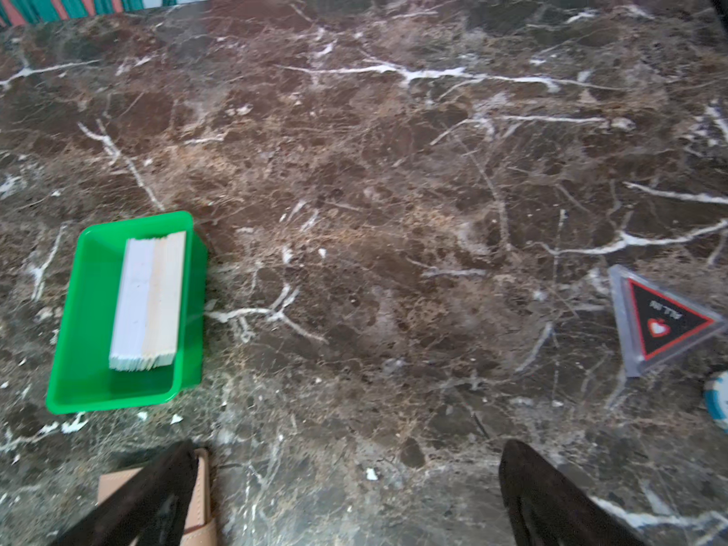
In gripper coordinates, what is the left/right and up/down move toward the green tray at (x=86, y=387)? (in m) 0.189 m left; 0.078 m down
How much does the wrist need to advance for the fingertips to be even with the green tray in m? 0.110 m
